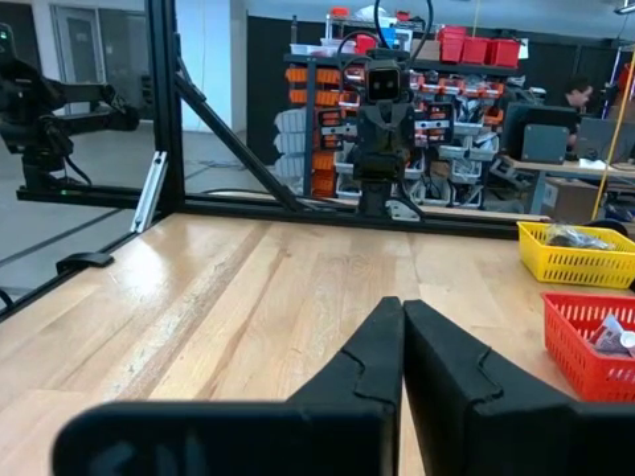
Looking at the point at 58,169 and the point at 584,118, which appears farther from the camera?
the point at 584,118

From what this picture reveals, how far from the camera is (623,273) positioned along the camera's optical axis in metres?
0.53

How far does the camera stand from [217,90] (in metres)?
4.12

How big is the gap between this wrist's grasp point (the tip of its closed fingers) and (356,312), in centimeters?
37.2

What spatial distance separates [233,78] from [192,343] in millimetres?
4040

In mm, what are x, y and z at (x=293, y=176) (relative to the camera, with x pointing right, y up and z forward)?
(-148, 389, 2752)

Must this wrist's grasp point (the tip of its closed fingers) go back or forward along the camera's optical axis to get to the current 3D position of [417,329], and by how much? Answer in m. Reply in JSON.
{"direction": "back", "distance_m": 0.023}

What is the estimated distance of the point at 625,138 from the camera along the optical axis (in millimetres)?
2230

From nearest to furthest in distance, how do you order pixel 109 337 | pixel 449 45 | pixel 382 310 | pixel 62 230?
pixel 382 310 < pixel 109 337 < pixel 449 45 < pixel 62 230

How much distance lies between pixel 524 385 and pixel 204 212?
753mm

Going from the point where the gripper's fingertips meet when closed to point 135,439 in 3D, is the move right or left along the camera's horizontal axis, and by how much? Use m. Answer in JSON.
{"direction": "left", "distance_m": 0.035}

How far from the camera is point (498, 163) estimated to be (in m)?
2.23

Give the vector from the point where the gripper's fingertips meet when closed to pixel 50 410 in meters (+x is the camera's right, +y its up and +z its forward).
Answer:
(-0.213, -0.106, 0.218)

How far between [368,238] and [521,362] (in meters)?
0.35

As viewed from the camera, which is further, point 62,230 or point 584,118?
point 62,230

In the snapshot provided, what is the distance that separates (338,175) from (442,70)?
77.4cm

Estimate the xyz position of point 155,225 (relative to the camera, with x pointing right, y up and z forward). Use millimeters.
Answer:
(-257, 20, 710)

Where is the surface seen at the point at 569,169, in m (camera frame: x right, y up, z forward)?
(1.242, 0.337, 2.008)

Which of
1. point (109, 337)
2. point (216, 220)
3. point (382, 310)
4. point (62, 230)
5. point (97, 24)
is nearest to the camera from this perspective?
point (382, 310)

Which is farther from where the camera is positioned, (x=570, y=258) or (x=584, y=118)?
(x=584, y=118)

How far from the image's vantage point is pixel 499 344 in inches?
16.55

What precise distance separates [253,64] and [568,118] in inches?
106.46

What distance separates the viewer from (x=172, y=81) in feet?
2.36

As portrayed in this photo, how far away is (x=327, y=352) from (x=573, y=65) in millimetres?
3803

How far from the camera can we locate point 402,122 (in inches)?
21.85

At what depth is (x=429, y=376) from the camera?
7.6 cm

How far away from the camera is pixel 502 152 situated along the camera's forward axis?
2154 millimetres
